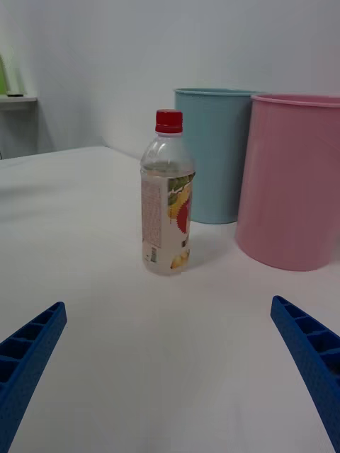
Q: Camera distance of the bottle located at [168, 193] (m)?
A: 0.326m
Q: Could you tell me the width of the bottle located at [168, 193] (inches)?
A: 2.5in
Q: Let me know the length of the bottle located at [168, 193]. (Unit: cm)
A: 20.7cm
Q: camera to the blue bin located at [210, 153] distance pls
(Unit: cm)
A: 45.1cm
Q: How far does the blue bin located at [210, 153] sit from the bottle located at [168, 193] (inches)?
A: 6.4in
